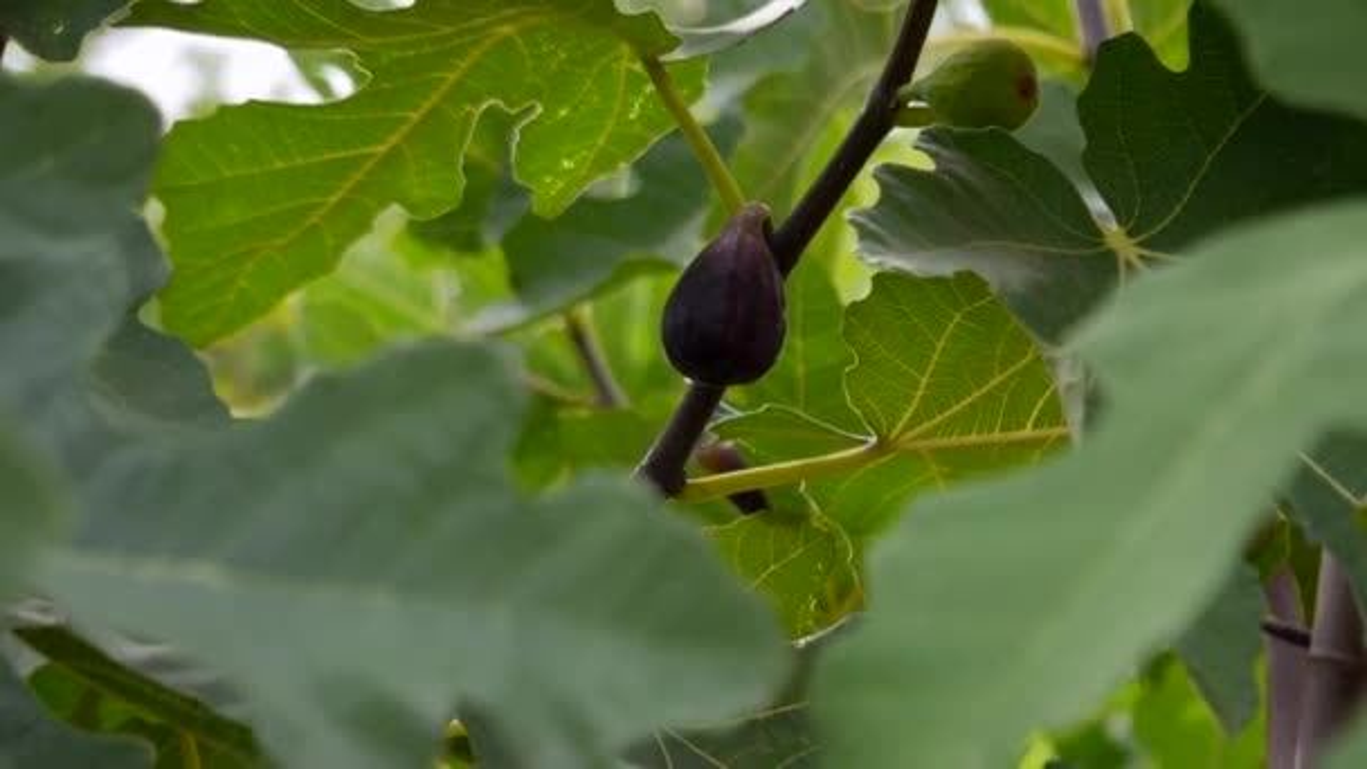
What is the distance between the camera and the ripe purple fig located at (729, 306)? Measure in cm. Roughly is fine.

106 cm

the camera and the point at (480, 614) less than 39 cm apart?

No

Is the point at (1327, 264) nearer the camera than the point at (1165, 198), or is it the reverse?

The point at (1327, 264)

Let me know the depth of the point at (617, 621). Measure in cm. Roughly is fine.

73 cm

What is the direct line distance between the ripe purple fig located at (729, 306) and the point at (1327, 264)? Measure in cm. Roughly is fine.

36 cm

